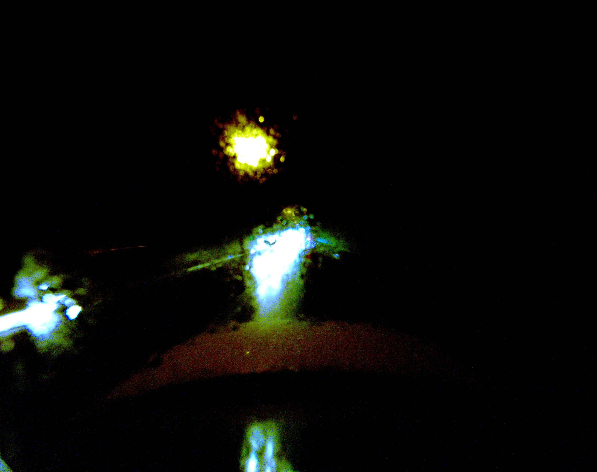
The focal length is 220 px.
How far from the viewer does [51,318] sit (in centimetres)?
245

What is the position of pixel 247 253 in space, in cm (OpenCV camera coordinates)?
(-491, 169, 1990)

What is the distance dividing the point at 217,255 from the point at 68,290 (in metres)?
14.6

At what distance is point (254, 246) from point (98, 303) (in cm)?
1863

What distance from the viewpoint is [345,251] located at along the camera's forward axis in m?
18.2

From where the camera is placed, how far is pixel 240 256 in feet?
57.5

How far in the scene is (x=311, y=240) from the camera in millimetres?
39738

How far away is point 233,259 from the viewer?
15424 mm

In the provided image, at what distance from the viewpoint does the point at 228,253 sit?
1889 cm

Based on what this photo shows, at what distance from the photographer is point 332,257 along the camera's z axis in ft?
52.2

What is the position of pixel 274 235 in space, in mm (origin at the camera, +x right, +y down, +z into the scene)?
(-2726, 120, 21654)

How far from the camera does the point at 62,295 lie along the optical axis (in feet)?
8.55

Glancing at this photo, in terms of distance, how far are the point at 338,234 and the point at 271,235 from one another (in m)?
7.54

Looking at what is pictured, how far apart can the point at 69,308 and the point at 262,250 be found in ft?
61.8

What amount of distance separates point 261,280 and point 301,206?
20495 millimetres

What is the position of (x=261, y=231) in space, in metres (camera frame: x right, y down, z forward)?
(-3.92, -0.29, 21.56)

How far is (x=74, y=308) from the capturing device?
8.50 feet
